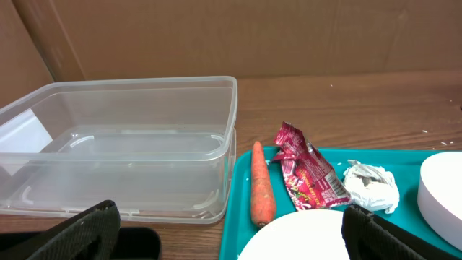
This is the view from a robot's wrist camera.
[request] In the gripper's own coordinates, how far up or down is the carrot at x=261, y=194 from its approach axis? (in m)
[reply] Down by 0.11 m
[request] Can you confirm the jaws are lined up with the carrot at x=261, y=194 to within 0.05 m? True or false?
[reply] False
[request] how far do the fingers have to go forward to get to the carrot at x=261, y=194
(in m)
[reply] 0.13 m
